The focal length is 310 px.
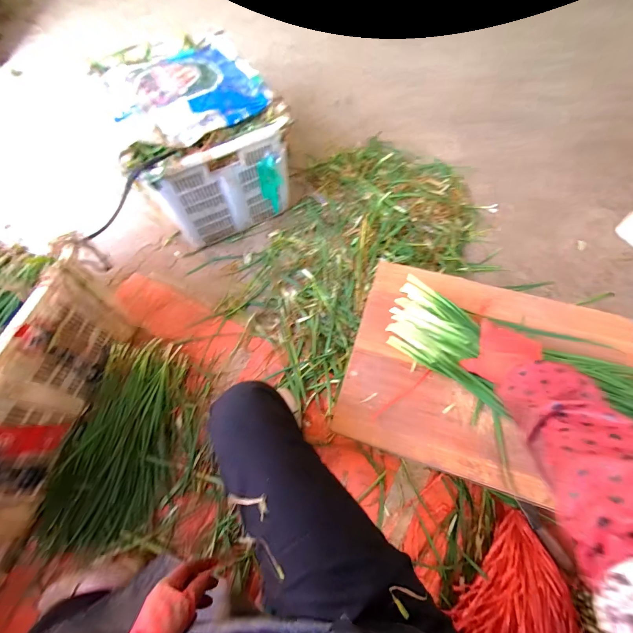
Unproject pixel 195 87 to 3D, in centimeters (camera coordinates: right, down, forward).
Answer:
(-33.7, -63.7, 85.8)

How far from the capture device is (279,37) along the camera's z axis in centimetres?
159.6

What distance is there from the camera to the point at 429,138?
128.4 cm

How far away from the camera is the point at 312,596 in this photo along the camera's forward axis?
13.81 inches

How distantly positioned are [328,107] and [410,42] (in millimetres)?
712

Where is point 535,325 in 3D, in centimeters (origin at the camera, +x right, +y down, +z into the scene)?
(43.3, 1.7, 60.9)

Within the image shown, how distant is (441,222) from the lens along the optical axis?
1003mm

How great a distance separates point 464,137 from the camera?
124.2 centimetres

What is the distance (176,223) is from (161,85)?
0.376 meters

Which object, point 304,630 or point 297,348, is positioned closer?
point 304,630

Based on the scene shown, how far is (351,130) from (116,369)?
126.5cm

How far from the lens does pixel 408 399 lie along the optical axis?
1.829 ft

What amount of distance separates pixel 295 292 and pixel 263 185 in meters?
0.351

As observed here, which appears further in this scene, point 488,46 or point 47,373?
point 488,46

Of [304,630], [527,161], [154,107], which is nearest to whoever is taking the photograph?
[304,630]

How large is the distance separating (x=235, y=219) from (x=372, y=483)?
877 millimetres

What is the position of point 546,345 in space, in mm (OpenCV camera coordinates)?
(441, 56, 593)

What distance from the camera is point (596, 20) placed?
1.473 m

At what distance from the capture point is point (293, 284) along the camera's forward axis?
1.020 m

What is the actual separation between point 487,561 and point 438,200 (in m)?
0.981

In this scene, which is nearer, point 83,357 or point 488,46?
point 83,357

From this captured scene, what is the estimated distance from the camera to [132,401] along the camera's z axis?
0.782 metres

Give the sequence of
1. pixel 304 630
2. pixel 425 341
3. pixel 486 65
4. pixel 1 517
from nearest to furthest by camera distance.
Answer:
1. pixel 304 630
2. pixel 425 341
3. pixel 1 517
4. pixel 486 65
